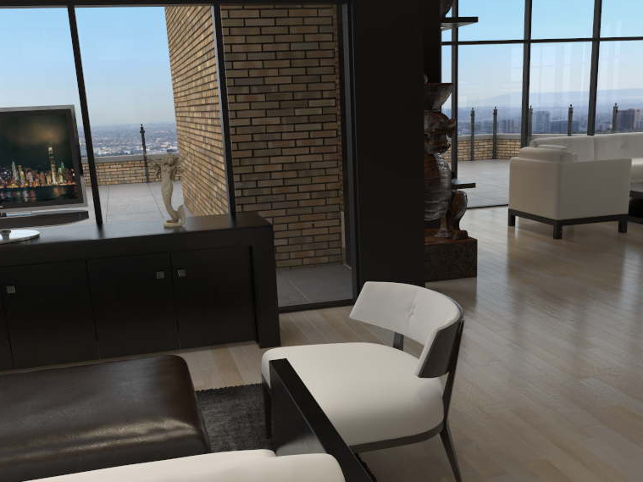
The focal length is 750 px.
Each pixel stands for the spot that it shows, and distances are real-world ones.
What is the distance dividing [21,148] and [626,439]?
343 cm

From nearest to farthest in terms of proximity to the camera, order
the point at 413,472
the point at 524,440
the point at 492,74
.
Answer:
1. the point at 413,472
2. the point at 524,440
3. the point at 492,74

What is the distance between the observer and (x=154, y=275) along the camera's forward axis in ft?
14.1

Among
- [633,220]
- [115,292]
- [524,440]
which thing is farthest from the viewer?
[633,220]

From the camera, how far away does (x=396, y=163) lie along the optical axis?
205 inches

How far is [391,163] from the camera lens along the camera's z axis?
205 inches

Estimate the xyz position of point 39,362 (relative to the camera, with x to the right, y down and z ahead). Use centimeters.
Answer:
(-160, 69, 422)

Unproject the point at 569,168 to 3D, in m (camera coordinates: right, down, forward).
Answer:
(2.41, -0.69, 7.37)

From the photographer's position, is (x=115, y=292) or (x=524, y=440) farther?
(x=115, y=292)

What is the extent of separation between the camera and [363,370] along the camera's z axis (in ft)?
8.87

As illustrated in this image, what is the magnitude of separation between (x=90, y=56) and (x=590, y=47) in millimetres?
7286

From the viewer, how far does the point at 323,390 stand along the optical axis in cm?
253

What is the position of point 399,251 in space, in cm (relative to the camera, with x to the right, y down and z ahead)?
(55, 7, 533)

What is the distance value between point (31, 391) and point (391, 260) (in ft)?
10.4

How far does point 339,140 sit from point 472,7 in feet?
16.7

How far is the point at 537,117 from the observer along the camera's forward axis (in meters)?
9.93

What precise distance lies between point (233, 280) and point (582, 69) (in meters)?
7.21

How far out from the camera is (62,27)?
15.3 ft

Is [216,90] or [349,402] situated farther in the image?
[216,90]

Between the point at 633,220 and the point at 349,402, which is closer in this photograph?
the point at 349,402

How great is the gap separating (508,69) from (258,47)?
558 centimetres

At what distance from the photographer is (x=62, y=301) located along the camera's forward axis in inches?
165

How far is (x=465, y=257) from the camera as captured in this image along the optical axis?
5.99 meters
